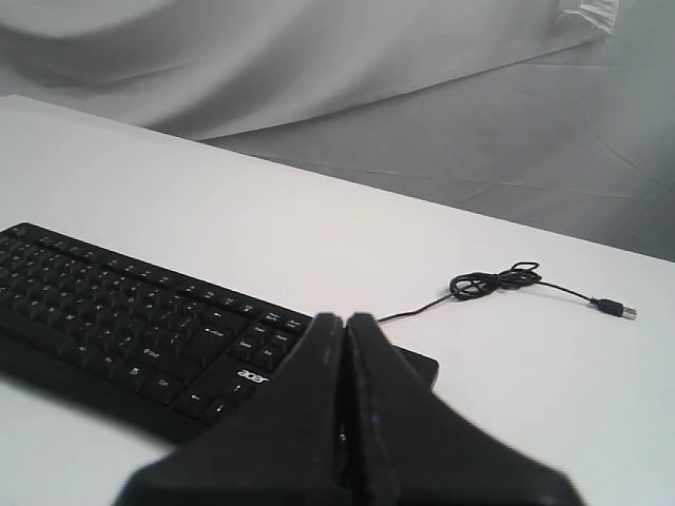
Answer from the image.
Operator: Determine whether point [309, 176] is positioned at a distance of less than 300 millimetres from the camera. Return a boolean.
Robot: False
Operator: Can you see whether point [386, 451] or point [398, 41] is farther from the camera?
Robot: The farther one is point [398, 41].
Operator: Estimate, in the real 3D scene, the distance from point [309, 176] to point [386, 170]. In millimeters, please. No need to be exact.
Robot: About 440 millimetres.
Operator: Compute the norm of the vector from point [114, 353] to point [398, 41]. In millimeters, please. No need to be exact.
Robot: I'd say 850 millimetres.
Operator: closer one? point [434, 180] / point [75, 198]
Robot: Point [75, 198] is the nearer one.
